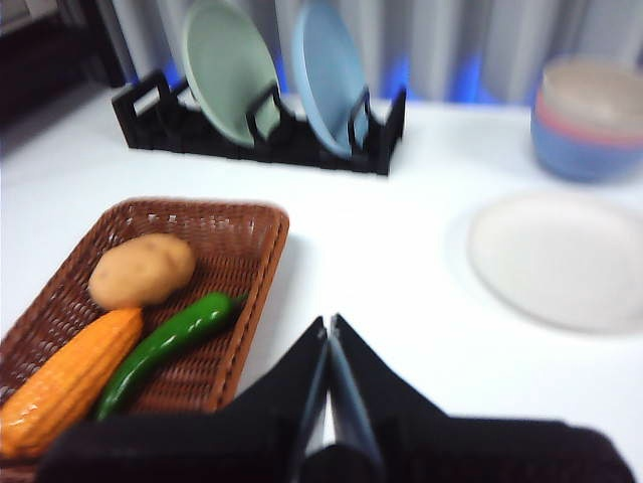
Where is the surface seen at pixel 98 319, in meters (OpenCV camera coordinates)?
(-0.190, 0.066, 0.376)

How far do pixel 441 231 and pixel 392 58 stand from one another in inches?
14.04

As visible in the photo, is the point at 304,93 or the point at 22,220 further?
the point at 22,220

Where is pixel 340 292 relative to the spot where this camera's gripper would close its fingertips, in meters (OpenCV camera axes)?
(0.010, 0.022, 0.327)

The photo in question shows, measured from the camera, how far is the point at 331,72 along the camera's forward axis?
1.968ft

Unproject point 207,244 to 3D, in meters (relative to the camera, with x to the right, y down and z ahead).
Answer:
(-0.127, 0.004, 0.472)

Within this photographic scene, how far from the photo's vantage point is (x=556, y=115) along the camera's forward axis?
1.643 ft

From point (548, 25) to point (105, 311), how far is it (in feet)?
2.19

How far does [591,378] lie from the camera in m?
0.37

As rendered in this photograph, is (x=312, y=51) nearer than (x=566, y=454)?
No

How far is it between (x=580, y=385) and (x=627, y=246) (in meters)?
0.18

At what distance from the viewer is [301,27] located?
1.663 feet

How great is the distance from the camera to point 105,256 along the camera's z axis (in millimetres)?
401

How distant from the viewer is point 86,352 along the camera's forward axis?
34.3 centimetres

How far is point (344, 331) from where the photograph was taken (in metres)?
0.12

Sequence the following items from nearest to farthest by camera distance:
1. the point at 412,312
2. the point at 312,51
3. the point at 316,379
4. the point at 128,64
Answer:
the point at 316,379, the point at 412,312, the point at 312,51, the point at 128,64

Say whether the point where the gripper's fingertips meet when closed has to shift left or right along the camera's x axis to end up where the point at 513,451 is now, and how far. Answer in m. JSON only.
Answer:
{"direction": "right", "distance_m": 0.021}

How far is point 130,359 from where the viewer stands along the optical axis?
355 mm

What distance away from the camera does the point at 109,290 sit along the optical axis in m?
0.38

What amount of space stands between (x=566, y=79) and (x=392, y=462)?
23.81 inches

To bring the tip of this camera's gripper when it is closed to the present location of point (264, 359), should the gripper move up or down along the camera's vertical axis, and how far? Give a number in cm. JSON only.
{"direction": "down", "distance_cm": 7.5}

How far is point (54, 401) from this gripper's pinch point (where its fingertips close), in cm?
27.8

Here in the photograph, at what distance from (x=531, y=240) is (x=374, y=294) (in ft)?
0.59

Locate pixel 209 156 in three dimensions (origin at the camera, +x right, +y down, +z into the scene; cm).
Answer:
(-17.4, -12.1, 65.7)

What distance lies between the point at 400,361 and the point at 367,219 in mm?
193

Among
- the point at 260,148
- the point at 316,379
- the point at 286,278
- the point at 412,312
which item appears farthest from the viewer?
the point at 260,148
